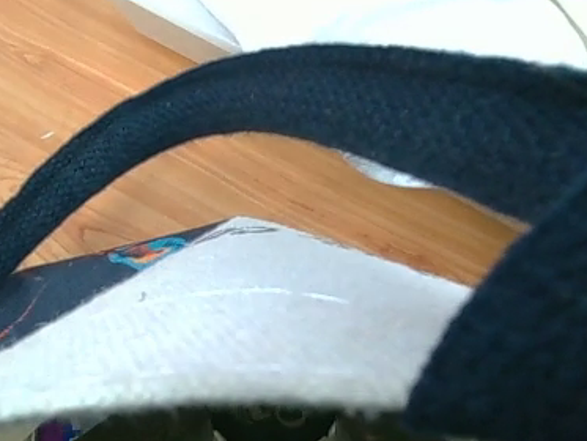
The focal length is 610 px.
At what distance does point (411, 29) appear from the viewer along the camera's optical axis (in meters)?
0.188

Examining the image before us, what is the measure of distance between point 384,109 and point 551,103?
0.022 m

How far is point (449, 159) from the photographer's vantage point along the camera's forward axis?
74 millimetres

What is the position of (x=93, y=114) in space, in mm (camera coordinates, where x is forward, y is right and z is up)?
(330, -105, 55)

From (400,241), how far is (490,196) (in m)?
0.237

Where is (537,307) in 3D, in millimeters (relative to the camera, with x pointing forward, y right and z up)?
(54, 22, -8)

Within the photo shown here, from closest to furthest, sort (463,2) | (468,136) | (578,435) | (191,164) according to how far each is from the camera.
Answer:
(578,435)
(468,136)
(463,2)
(191,164)

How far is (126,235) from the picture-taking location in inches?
11.99

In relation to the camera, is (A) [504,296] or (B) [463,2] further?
(B) [463,2]

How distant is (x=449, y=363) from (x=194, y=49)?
0.266 m

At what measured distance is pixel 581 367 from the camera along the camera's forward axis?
0.170 ft

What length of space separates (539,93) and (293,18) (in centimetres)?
13.3

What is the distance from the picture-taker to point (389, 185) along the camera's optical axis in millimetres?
316

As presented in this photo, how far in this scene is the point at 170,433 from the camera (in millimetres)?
88

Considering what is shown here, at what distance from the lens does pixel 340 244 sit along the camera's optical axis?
1.000 feet

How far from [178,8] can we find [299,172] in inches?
4.61

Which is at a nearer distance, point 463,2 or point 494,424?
point 494,424

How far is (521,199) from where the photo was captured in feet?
0.220

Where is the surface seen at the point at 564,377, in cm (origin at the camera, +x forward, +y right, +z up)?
(5.2, 2.4, -1.4)

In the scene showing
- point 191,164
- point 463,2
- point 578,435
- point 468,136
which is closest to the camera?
point 578,435

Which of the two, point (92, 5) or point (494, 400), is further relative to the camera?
point (92, 5)

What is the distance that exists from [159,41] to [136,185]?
0.257ft

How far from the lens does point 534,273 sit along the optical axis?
55mm
